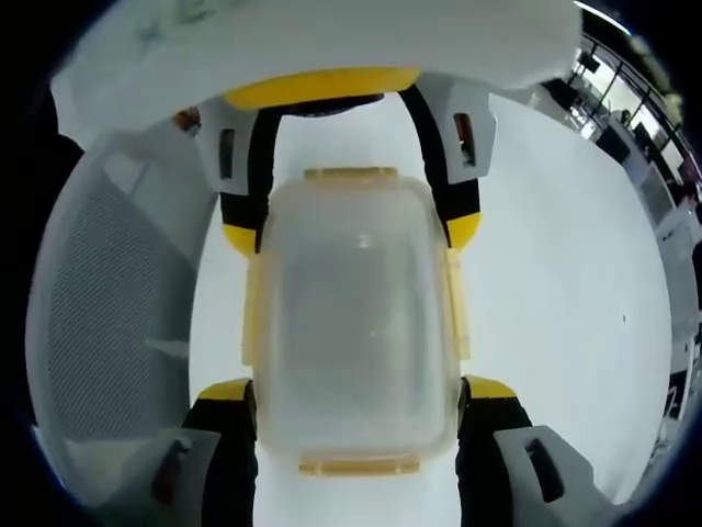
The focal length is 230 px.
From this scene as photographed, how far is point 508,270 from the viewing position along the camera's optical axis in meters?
0.199

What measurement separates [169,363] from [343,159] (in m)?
0.299

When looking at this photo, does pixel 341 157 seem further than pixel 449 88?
Yes

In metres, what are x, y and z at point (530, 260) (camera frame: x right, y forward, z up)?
(0.194, 0.203, 0.010)

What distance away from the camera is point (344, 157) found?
0.245 m

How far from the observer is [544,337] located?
0.174 meters

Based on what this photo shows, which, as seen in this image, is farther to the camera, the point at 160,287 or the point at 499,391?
the point at 160,287

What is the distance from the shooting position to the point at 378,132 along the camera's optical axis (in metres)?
0.263

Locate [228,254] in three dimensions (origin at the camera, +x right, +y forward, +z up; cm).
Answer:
(-12.5, 20.7, 1.6)

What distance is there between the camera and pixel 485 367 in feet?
0.554

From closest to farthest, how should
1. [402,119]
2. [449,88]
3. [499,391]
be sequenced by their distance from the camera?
[449,88] < [499,391] < [402,119]

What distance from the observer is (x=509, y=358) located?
17.0 centimetres

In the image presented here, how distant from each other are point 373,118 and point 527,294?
29.5cm

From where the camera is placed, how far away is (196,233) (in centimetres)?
22.3

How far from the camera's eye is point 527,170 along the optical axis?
0.823 ft

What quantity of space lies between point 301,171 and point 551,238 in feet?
1.038

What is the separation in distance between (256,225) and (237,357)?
0.417 ft
